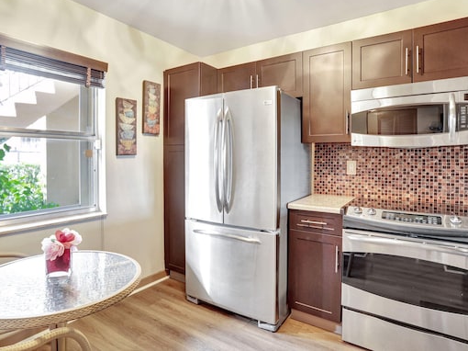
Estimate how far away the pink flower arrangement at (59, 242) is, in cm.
142.6
